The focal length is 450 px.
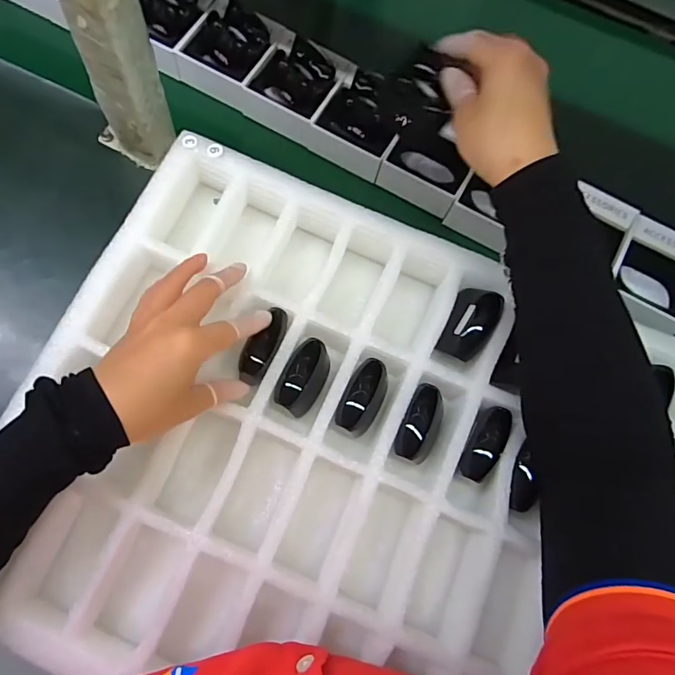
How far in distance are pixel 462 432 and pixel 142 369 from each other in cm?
23.4

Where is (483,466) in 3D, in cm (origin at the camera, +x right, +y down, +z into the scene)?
(10.8, 10.0, 34.4)

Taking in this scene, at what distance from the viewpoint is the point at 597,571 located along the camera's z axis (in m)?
0.29

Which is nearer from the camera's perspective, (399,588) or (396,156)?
(399,588)

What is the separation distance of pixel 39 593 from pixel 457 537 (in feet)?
1.06

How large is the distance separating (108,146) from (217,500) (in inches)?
14.66

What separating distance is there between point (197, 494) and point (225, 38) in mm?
451

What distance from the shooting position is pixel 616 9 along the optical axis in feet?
2.05

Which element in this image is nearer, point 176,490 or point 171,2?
point 176,490

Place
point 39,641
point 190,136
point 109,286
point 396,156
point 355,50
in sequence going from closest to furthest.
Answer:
1. point 39,641
2. point 109,286
3. point 190,136
4. point 396,156
5. point 355,50

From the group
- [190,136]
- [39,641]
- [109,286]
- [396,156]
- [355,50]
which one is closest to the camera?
[39,641]

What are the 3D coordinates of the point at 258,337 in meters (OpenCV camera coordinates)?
(-0.063, 0.002, 0.353)

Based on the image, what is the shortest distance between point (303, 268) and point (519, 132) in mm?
189

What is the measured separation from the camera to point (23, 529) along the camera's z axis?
26.5 centimetres

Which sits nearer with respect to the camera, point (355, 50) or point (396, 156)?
point (396, 156)

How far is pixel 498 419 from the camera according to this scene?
353mm

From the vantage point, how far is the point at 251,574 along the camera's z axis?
29.3cm

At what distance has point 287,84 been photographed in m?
0.48

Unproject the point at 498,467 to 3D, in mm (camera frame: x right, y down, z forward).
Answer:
(119, 100, 345)

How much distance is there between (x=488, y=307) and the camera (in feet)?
1.25

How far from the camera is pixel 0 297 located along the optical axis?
401 millimetres

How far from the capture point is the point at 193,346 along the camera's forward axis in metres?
0.28

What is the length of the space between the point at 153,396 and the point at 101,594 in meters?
0.17
